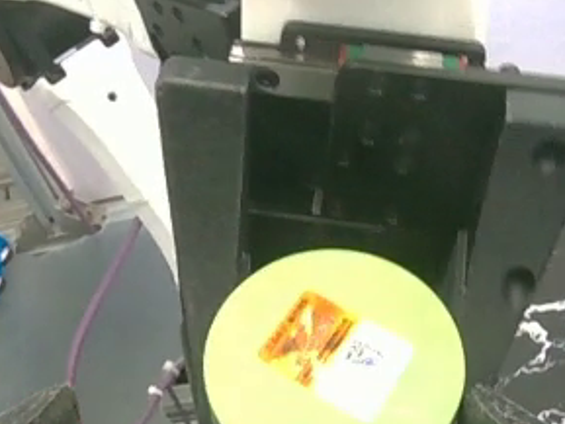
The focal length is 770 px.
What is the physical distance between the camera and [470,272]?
185mm

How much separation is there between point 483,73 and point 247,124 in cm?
5.6

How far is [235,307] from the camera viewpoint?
0.492 ft

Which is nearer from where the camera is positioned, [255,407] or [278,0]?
[255,407]

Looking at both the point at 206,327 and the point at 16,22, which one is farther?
the point at 16,22

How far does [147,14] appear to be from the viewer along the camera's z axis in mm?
337

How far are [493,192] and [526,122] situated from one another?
1.8 cm

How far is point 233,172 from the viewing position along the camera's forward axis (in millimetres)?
185

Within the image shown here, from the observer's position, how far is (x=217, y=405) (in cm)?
13.7

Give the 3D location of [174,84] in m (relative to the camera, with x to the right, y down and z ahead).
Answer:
(-0.024, -0.028, 0.177)

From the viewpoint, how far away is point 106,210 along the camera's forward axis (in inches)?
35.62

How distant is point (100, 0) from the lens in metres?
0.399

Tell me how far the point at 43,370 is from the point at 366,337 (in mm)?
671

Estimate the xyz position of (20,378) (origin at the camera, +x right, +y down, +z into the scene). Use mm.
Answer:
(-262, 166, 749)

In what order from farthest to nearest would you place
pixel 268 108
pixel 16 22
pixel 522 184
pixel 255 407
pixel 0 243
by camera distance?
pixel 0 243
pixel 16 22
pixel 268 108
pixel 522 184
pixel 255 407

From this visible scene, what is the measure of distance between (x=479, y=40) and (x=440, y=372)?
0.088 m

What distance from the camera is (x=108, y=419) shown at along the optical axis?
2.251 ft

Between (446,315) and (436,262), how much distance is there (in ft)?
0.230

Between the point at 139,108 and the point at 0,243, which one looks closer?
the point at 139,108

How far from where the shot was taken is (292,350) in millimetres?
144

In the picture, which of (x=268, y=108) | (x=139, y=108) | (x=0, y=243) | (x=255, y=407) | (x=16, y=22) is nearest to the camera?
(x=255, y=407)

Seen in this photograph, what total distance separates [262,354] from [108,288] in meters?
0.699

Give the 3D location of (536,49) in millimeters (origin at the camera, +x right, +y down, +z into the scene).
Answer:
(261, -165, 813)
